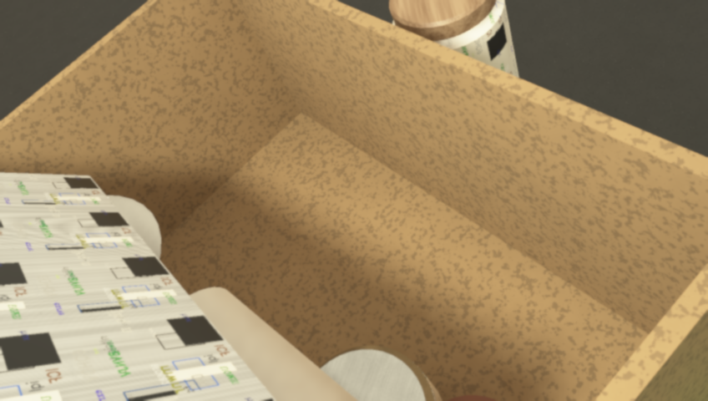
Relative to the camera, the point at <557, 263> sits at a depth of 15.2 in.
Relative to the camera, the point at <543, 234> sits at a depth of 14.6 in.
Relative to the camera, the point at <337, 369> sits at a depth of 14.1 in.
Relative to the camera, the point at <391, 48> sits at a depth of 13.3 in.
